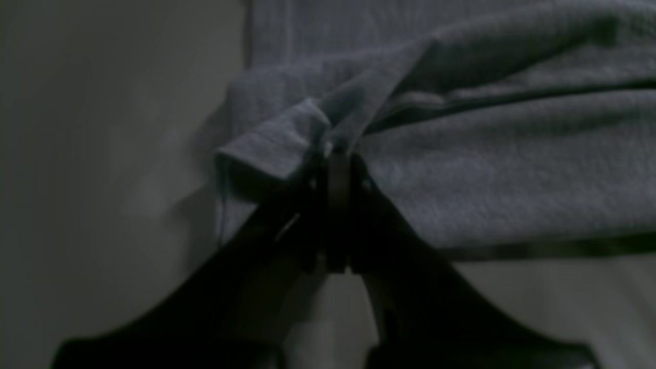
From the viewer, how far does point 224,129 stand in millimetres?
151

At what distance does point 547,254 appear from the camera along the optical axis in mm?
124

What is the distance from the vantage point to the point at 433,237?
11.9cm

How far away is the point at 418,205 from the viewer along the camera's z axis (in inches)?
4.81

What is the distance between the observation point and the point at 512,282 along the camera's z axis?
4.86 inches

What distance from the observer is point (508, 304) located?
121mm

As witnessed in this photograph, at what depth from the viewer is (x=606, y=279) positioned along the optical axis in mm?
120
